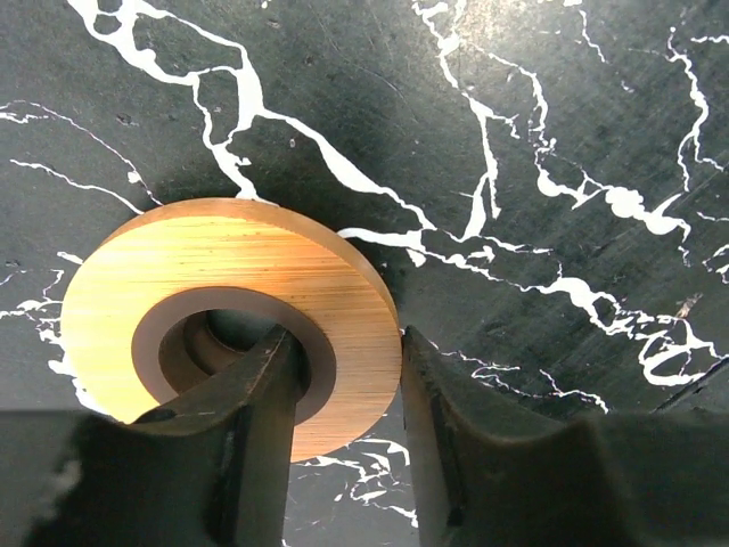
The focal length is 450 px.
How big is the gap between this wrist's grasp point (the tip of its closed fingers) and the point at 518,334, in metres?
0.06

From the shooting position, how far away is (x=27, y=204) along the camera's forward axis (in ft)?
0.42

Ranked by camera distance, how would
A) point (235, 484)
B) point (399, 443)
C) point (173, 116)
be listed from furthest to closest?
point (399, 443) → point (173, 116) → point (235, 484)

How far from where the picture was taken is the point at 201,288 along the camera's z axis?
0.387ft

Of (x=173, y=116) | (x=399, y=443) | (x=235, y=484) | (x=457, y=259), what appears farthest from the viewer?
(x=399, y=443)

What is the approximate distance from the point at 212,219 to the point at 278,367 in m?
0.04

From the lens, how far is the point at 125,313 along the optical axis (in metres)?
0.12

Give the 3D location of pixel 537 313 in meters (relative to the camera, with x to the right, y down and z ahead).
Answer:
(0.065, 0.013, 0.160)

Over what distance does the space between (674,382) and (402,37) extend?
175 millimetres

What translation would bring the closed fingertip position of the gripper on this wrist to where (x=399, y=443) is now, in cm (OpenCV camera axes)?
(2.1, 5.5, 4.8)

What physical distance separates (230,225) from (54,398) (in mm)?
125

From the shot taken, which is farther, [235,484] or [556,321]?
[556,321]

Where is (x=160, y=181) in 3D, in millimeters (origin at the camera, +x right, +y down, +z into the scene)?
(-56, -27, 127)

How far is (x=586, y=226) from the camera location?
14.1 cm

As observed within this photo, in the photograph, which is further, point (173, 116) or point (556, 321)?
point (556, 321)

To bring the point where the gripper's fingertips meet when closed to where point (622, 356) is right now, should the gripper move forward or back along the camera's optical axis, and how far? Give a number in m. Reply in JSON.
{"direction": "forward", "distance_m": 0.024}

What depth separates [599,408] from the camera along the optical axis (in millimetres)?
190

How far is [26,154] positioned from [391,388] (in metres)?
0.12

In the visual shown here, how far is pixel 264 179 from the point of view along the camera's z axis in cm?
12.8

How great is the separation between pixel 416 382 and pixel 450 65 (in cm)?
8.0

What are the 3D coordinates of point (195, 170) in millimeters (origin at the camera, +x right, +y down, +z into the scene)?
(-45, -30, 126)

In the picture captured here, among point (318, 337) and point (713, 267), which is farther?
point (713, 267)

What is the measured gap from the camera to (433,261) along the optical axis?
0.478 feet

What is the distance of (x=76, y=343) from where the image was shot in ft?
0.41

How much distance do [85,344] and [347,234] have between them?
0.271ft

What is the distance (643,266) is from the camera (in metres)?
0.15

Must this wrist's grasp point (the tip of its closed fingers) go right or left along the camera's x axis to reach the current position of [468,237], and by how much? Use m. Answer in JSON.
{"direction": "right", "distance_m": 0.037}
